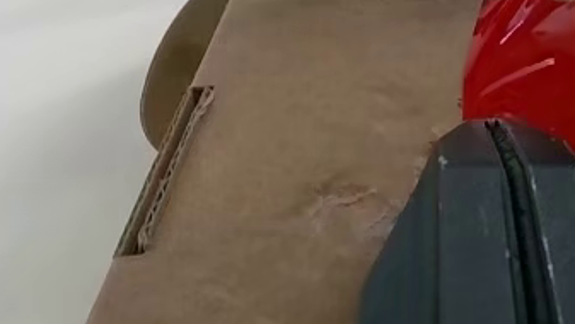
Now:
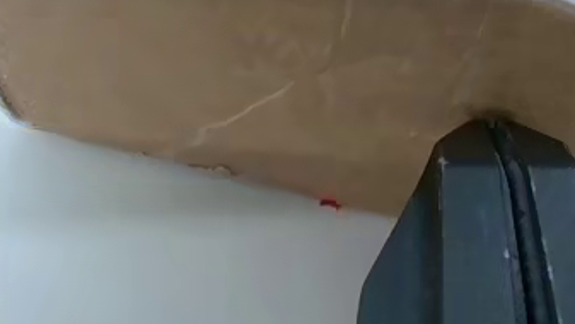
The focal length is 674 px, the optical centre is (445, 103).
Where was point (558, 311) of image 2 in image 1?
on the gripper
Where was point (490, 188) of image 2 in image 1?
on the gripper
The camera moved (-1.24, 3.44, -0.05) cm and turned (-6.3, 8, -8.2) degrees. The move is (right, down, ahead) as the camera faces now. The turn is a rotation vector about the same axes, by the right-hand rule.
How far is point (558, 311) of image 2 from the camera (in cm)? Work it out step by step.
In image 1: it moves with the camera, so can't triangulate
Estimated depth ≈ 5.8 cm
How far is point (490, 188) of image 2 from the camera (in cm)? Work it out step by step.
In image 1: it moves with the camera, so can't triangulate
Estimated depth ≈ 7.0 cm
